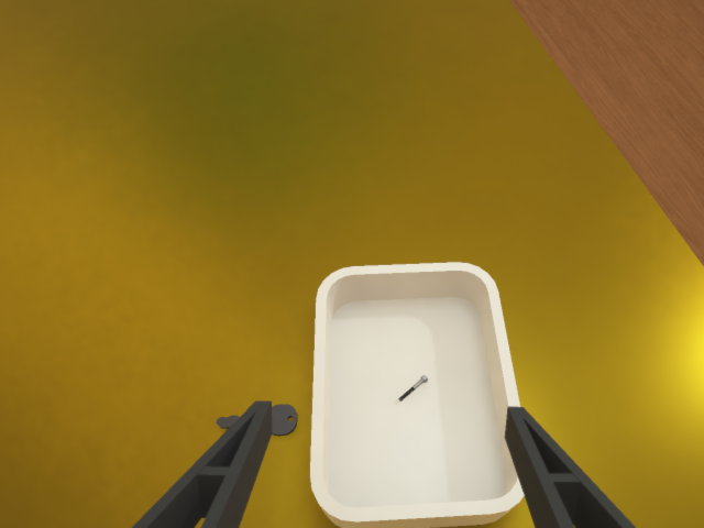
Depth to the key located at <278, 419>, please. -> About 36.4 centimeters
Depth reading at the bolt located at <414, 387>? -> About 36.6 centimeters
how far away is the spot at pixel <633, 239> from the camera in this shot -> About 43.3 centimeters
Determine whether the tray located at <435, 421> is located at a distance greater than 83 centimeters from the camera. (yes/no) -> No
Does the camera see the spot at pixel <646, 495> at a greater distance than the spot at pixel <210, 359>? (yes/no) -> No
